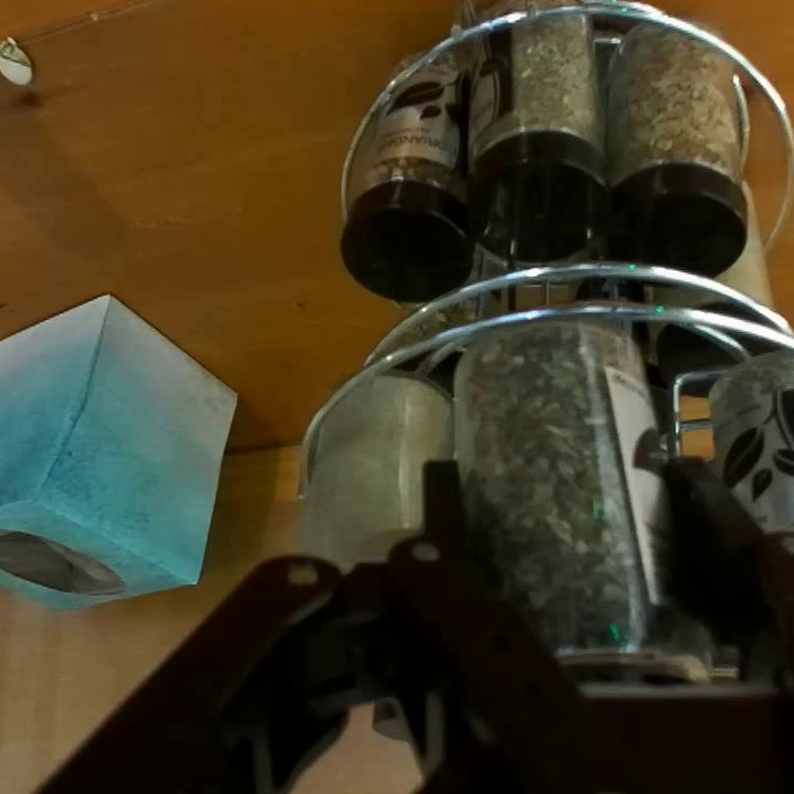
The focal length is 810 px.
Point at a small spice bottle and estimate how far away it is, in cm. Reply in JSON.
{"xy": [408, 218], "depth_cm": 25.6}
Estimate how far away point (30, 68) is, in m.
0.336
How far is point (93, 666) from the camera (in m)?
0.540
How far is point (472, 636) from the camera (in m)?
0.096
